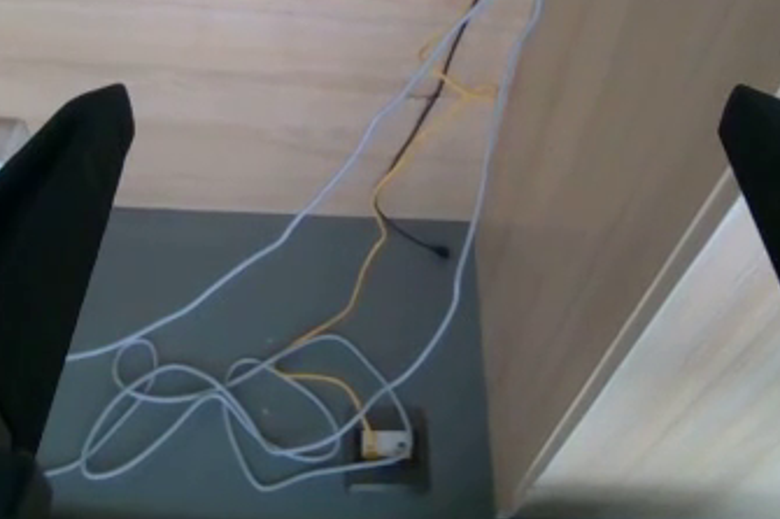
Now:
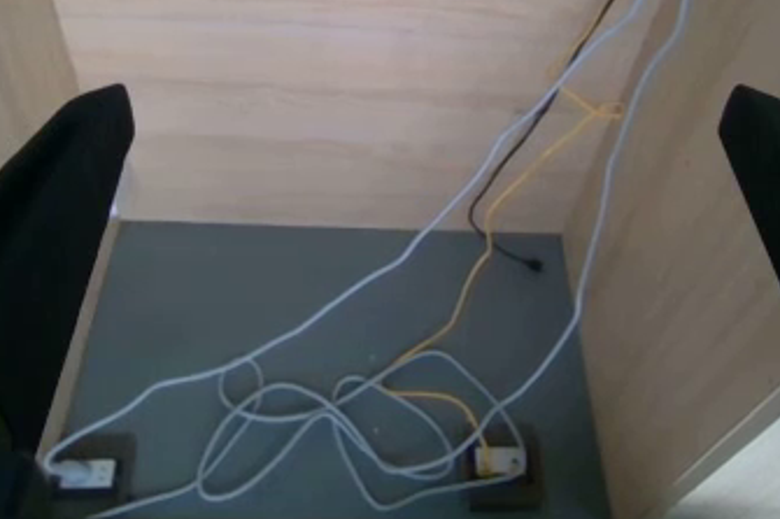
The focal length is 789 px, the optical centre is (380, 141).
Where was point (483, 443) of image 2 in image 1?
[366, 425]
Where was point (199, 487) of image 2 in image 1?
[82, 466]
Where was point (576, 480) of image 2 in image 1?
[460, 465]
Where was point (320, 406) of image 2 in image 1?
[210, 387]
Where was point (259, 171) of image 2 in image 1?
[162, 154]
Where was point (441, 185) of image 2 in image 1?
[343, 170]
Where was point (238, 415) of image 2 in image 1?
[128, 395]
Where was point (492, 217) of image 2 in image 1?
[399, 204]
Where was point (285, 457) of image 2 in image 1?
[171, 436]
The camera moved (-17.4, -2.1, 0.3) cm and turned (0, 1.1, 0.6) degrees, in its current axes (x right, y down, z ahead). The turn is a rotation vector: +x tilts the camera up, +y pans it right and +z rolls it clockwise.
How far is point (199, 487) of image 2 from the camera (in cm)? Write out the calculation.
In image 1: (82, 466)
Lens distortion: small
With the camera's turn undone = (82, 466) rotated by (0, -1.1, -0.6) degrees = (68, 472)
Parallax in x = 68 - 199 = -131 px
Pixels from centre = 68 - 380 = -312 px
Depth = (focal length * move right - pixels from centre * move ahead) / parallax = (789 * (-17.4) - (-312) * 0.3) / (-131) = (-13728.6 - (-93.6)) / (-131) = -13635 / (-131) = 104.1 cm
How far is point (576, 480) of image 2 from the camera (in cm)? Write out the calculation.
In image 1: (460, 465)
Lens distortion: small
With the camera's turn undone = (460, 465) rotated by (0, -1.1, -0.6) degrees = (448, 464)
Parallax in x = 448 - 576 = -128 px
Pixels from centre = 448 - 380 = 68 px
Depth = (focal length * move right - pixels from centre * move ahead) / parallax = (789 * (-17.4) - 68 * 0.3) / (-128) = (-13728.6 - 20.4) / (-128) = -13749 / (-128) = 107.4 cm
